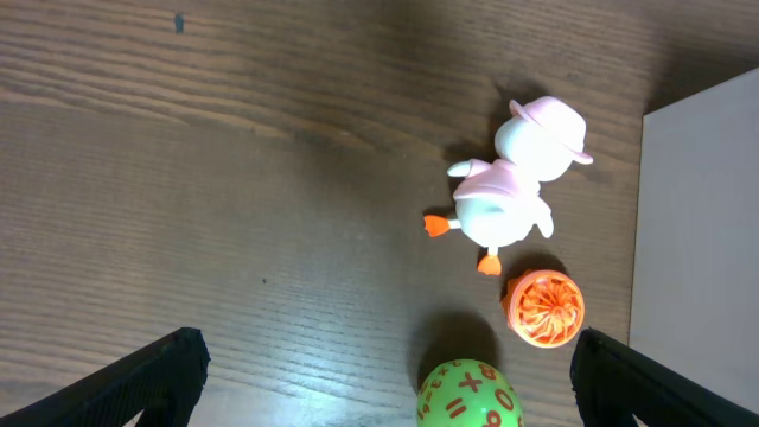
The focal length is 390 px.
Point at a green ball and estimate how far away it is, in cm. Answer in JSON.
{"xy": [467, 396], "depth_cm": 21.9}
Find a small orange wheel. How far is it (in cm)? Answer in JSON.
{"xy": [543, 304], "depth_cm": 25.7}
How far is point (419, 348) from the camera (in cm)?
27.6
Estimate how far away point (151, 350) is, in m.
0.080
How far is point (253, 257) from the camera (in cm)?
27.2
